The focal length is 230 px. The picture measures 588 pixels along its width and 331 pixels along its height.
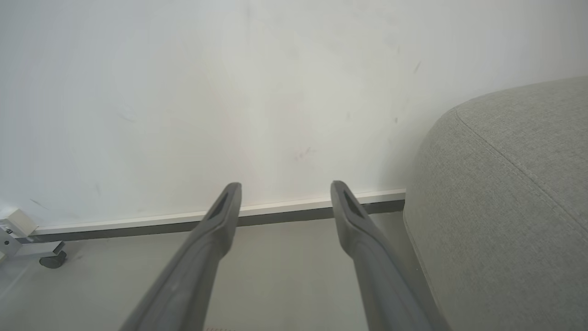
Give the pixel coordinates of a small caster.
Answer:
(52, 261)

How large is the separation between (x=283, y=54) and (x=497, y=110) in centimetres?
30.2

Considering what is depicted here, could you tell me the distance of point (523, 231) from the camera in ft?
0.546

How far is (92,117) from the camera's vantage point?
45.4 centimetres

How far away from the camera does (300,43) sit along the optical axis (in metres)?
0.362

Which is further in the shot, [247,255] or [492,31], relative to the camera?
[247,255]

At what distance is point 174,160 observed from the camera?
51.6 centimetres

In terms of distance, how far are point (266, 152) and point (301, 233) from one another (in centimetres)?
23.2

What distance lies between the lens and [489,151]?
220mm

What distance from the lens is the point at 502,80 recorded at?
1.246 feet

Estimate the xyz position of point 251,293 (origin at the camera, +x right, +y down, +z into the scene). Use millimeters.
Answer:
(-86, 274, 473)

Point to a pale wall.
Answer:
(229, 92)

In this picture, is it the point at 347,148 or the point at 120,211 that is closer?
the point at 347,148

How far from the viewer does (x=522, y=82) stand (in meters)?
0.378

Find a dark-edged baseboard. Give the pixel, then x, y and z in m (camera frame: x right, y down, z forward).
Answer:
(138, 225), at (-0.452, 0.180, 0.652)

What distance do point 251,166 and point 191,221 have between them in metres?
0.274

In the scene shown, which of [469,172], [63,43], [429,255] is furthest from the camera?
[63,43]

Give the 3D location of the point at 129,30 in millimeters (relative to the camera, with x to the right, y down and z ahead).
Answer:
(-268, -219, 358)

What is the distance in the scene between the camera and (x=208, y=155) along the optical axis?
50.5cm

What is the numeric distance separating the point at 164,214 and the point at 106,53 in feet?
1.411
